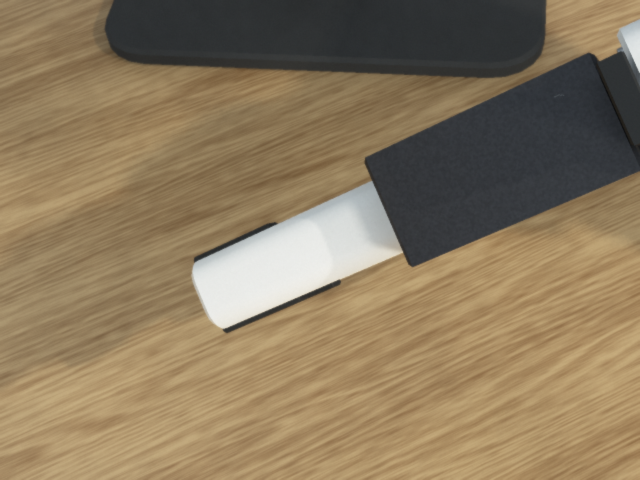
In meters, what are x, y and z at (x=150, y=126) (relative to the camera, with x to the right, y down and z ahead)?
(-0.080, -0.054, 0.488)

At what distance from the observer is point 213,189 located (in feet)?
1.51

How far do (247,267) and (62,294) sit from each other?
0.18m

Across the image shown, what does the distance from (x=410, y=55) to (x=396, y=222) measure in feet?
0.82

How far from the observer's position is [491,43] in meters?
0.49

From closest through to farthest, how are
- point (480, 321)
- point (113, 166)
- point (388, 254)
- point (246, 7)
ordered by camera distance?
point (388, 254)
point (480, 321)
point (113, 166)
point (246, 7)

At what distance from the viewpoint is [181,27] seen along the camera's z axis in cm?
51.4

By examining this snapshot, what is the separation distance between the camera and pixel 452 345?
0.40m

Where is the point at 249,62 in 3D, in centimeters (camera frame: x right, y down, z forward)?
(-3.4, -8.6, 50.0)

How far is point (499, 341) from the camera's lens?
0.40 m

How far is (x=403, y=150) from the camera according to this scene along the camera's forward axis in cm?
24.9

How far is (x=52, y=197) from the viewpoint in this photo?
46.6cm

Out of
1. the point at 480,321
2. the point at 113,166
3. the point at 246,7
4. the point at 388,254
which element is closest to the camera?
the point at 388,254

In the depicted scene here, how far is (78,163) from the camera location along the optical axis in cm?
47.7

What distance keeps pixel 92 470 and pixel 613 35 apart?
1.031 ft

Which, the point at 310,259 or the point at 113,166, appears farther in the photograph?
the point at 113,166

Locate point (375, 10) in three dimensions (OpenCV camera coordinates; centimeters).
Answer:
(2.7, -11.3, 50.9)

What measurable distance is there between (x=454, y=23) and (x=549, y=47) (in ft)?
0.15

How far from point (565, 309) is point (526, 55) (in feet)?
0.45

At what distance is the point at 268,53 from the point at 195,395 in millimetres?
181

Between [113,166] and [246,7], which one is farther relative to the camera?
[246,7]

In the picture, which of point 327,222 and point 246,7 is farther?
point 246,7

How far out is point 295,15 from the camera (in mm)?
512
